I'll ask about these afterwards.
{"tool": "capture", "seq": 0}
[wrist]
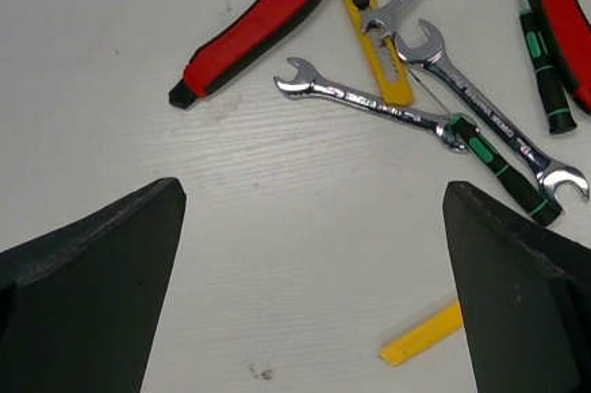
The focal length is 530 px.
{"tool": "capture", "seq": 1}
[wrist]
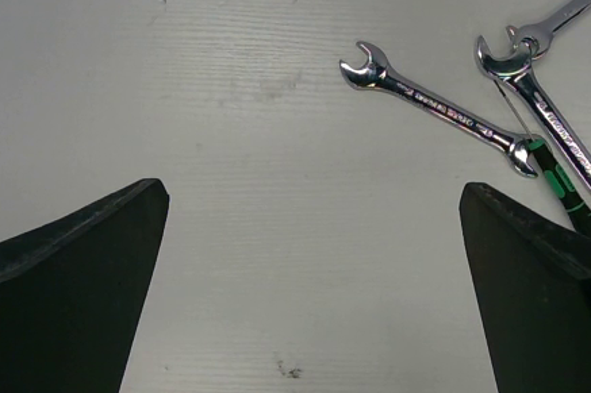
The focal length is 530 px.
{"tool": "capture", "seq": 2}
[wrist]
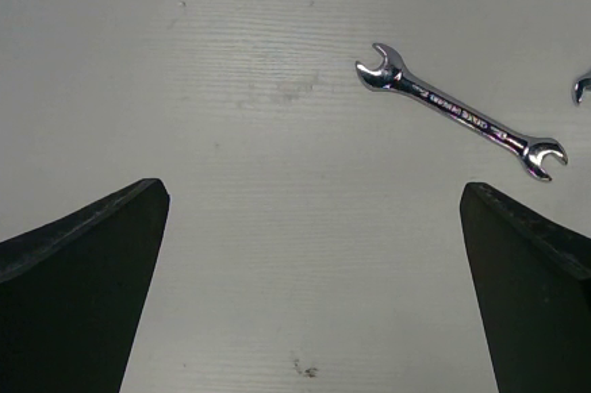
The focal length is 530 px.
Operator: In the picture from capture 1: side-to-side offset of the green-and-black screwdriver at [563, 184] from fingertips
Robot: Right 15.8 cm
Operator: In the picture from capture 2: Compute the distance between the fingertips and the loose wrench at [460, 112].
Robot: 23.4 cm
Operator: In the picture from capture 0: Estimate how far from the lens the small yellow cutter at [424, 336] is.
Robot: 34.9 cm
